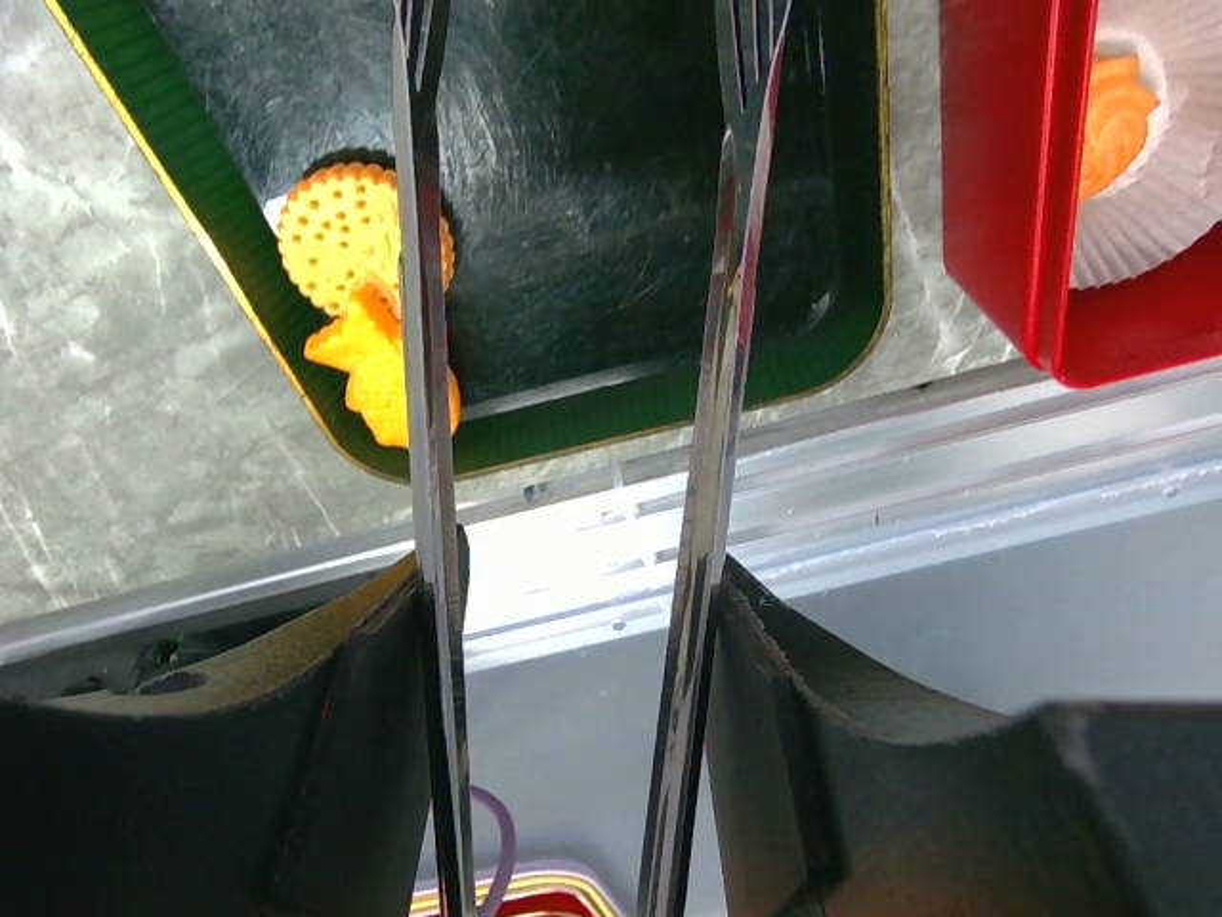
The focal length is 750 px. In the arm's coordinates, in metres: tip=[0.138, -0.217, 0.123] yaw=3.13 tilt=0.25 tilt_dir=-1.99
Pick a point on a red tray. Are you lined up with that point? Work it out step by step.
Red tray: pixel (1016, 58)
Going straight down, the gripper lands at: (558, 302)
Error right in the image ≈ 0.103 m
Error up in the image ≈ 0.076 m
Image right, in the arm's axes = (cos(yaw), sin(yaw)) = (cos(3.13), sin(3.13)) = (-1.000, 0.012)
Image up, in the arm's axes = (-sin(yaw), cos(yaw)) = (-0.012, -1.000)
Move = error right × image right + error up × image up = 0.103 × (-1.000, 0.012) + 0.076 × (-0.012, -1.000) = (-0.104, -0.075) m
Goal = tip + move = (0.138, -0.217) + (-0.104, -0.075) = (0.034, -0.292) m
Distance to move = √((-0.104)² + (-0.075)²) = 0.128 m
Lined up (within 0.02 m)? 0.128 ≥ 0.02, so no
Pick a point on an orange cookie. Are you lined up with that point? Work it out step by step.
Orange cookie: pixel (337, 230)
Going straight down, the gripper lands at: (558, 302)
Error right in the image ≈ -0.061 m
Error up in the image ≈ 0.030 m
Image right, in the arm's axes = (cos(yaw), sin(yaw)) = (cos(3.13), sin(3.13)) = (-1.000, 0.012)
Image up, in the arm's axes = (-sin(yaw), cos(yaw)) = (-0.012, -1.000)
Move = error right × image right + error up × image up = -0.061 × (-1.000, 0.012) + 0.030 × (-0.012, -1.000) = (0.061, -0.031) m
Goal = tip + move = (0.138, -0.217) + (0.061, -0.031) = (0.199, -0.248) m
Distance to move = √(0.061² + (-0.031)²) = 0.068 m
Lined up (within 0.02 m)? 0.068 ≥ 0.02, so no
